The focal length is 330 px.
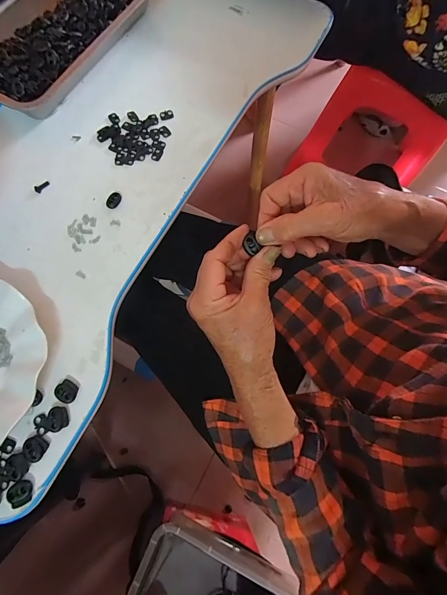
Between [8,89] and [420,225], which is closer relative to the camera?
[420,225]

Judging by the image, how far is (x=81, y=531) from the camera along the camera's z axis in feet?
3.00

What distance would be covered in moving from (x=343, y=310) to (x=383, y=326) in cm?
4.5

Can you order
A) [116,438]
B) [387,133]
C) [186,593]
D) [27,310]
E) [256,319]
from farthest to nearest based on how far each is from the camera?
[387,133]
[116,438]
[186,593]
[27,310]
[256,319]

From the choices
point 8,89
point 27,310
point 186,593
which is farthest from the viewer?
point 186,593

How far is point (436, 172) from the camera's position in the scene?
4.835 ft

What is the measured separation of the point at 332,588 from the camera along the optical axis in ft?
1.00

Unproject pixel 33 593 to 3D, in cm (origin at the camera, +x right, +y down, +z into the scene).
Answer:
(-46.7, 70.9, 84.7)

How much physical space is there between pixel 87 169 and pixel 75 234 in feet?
0.30

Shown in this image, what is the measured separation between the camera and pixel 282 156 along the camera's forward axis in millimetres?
1374

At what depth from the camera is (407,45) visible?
59.9cm

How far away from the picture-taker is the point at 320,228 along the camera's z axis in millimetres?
271

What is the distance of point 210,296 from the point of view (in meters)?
0.27

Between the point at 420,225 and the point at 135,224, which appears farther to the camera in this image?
the point at 135,224

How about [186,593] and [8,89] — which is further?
[186,593]

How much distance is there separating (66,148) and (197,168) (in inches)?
6.90

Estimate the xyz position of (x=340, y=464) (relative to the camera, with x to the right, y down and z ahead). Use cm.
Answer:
(11.3, 16.1, 36.2)

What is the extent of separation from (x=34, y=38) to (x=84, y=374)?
0.45 metres

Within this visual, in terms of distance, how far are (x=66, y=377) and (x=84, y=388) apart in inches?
0.83

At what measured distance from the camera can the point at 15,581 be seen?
2.720 feet

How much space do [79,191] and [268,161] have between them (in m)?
1.19

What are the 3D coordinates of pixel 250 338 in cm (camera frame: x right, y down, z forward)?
(2.0, 3.1, 28.0)

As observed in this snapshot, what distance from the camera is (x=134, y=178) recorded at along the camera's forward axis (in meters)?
0.38
